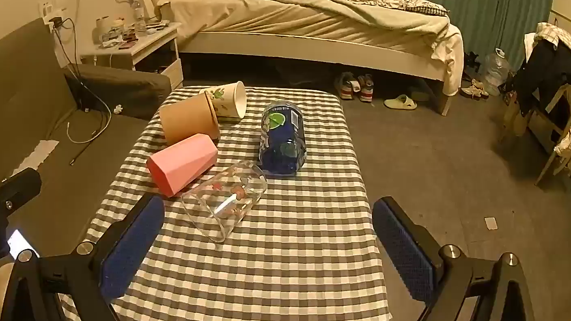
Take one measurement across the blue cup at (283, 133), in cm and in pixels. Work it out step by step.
True size ≈ 12.6 cm
Edges: (280, 178), (286, 101)
Apparent size = √((286 − 280)² + (178 − 101)²) = 77 px
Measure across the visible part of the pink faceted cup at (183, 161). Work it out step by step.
True size ≈ 5.9 cm
Edges: (174, 143), (193, 181)
Apparent size = √((193 − 174)² + (181 − 143)²) = 42 px
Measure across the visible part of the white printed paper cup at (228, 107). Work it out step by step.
True size ≈ 6.8 cm
Edges: (223, 85), (231, 120)
Apparent size = √((231 − 223)² + (120 − 85)²) = 36 px
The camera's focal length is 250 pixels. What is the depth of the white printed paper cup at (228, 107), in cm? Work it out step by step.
Depth = focal length × true size ÷ apparent size = 250 × 6.8 ÷ 36 = 47.2 cm
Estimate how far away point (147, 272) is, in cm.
23.5
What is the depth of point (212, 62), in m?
1.835
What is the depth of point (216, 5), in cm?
134.1
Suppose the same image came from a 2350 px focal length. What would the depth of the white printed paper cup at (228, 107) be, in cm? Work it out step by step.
Depth = focal length × true size ÷ apparent size = 2350 × 6.8 ÷ 36 = 443.9 cm
